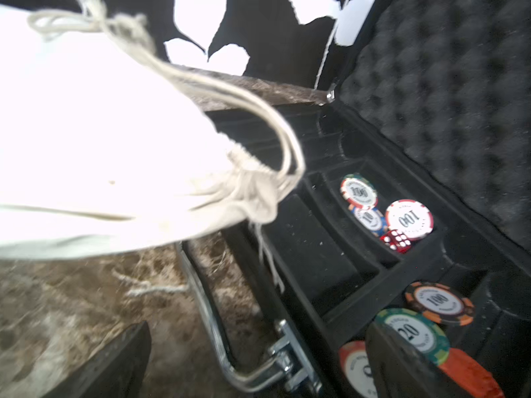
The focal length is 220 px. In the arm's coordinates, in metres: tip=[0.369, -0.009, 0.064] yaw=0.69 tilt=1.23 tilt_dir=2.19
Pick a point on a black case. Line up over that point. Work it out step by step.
Black case: at (456, 103)
Where the gripper would land: (240, 359)
Error right in the image ≈ 0.184 m
Error up in the image ≈ 0.183 m
Image right, in the arm's axes = (cos(yaw), sin(yaw)) = (cos(0.69), sin(0.69)) = (0.771, 0.637)
Image up, in the arm's axes = (-sin(yaw), cos(yaw)) = (-0.637, 0.771)
Move = error right × image right + error up × image up = 0.184 × (0.771, 0.637) + 0.183 × (-0.637, 0.771) = (0.025, 0.258) m
Target = tip + move = (0.369, -0.009) + (0.025, 0.258) = (0.394, 0.249) m
Length of the move = √(0.025² + 0.258²) = 0.259 m
Already lined up (within 0.02 m)? 0.259 ≥ 0.02, so no
